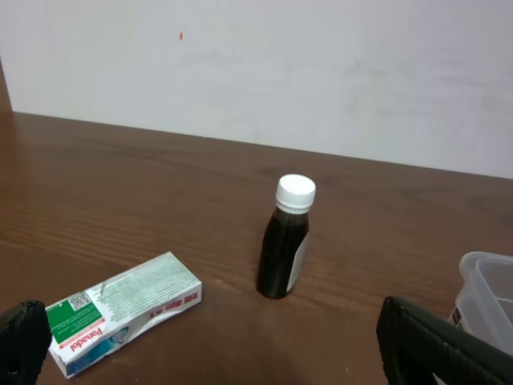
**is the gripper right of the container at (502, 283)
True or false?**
False.

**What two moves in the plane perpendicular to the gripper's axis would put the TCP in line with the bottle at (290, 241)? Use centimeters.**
To line the gripper up with the bottle at (290, 241) in its own frame, it should move 7.0 centimeters to the right and 8.9 centimeters down.

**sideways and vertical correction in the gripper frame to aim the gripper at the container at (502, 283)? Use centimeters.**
Shift 18.8 centimeters to the right and 7.4 centimeters down.

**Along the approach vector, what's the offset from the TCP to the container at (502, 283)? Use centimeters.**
Something like 9.9 centimeters.

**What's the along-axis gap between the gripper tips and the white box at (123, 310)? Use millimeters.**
About 125 millimeters along the axis.

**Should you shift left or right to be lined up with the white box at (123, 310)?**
Left, as far as I can tell.

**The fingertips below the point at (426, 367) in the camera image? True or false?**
False.

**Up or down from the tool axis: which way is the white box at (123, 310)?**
To aim directly at the white box at (123, 310), the end effector must shift, in its own frame, down.

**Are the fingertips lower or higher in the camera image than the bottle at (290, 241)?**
The fingertips are lower in the camera image.

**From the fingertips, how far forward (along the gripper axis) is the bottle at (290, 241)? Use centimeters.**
16.9 centimeters ahead.

